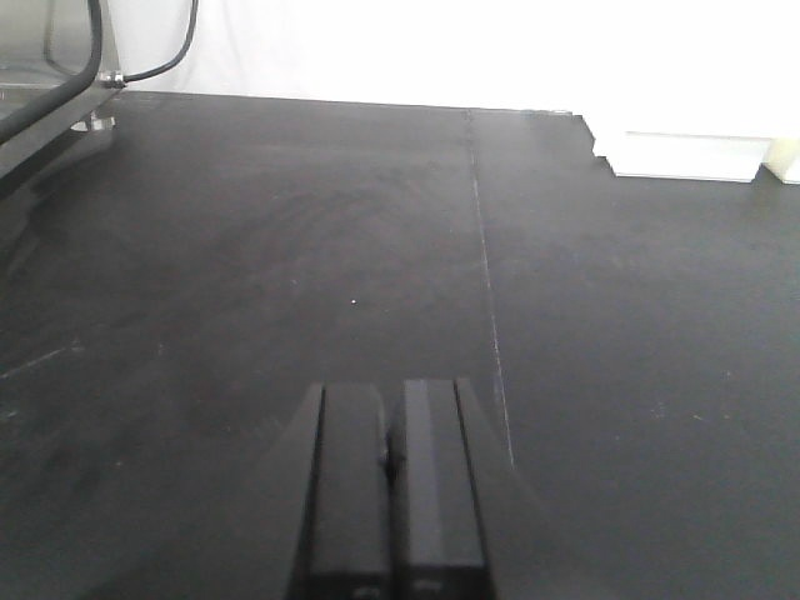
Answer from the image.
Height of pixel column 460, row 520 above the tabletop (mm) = 171
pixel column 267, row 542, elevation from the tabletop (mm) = 175
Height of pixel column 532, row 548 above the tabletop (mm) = 175
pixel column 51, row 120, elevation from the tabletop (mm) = 46
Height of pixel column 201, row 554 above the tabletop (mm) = 176
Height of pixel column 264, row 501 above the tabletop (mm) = 171
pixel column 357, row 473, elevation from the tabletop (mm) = 167
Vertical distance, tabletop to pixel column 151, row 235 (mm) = 0
